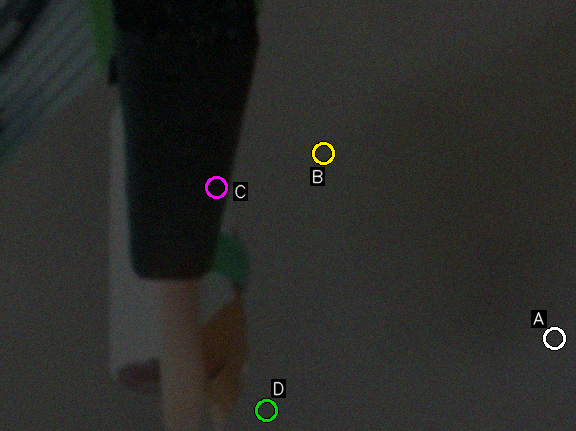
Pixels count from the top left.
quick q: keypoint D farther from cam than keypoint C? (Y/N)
Y
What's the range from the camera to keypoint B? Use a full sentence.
The camera sees keypoint B at a depth of 14.8 inches.
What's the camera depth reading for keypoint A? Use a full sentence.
Looking through the camera, keypoint A is about 11.3 inches away.
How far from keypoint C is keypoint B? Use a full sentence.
In the real scene, keypoint B and keypoint C are separated by 10.0 inches, point to point.
